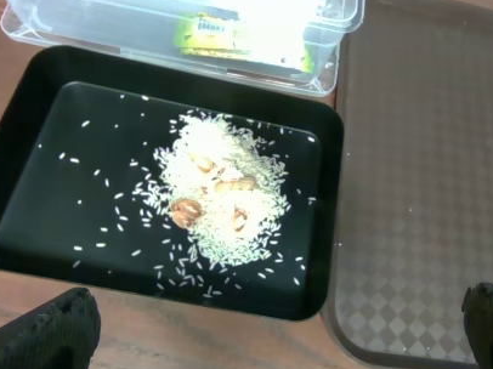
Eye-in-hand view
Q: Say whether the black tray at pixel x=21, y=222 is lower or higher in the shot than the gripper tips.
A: In the shot, the black tray at pixel x=21, y=222 appears higher than the gripper tips.
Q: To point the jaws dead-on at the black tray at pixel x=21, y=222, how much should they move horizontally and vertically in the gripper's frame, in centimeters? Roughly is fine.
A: To line the gripper up with the black tray at pixel x=21, y=222 in its own frame, it should move 21 cm left and 11 cm down.
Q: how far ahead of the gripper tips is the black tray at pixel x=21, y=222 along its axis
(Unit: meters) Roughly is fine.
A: Around 0.19 m forward.
